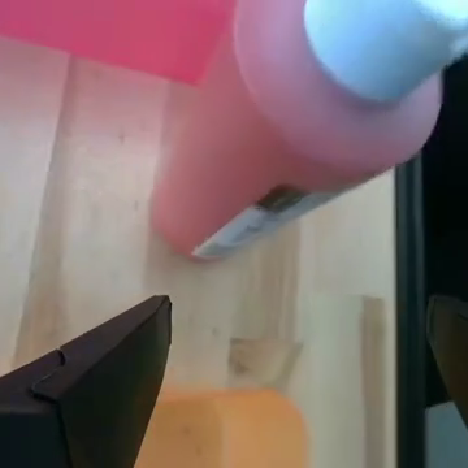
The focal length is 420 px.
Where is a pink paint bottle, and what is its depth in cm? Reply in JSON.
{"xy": [316, 109], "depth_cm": 7.9}
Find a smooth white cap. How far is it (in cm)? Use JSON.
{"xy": [382, 40], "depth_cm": 6.6}
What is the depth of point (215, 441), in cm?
18.8
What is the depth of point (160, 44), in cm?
18.3
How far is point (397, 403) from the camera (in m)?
0.231
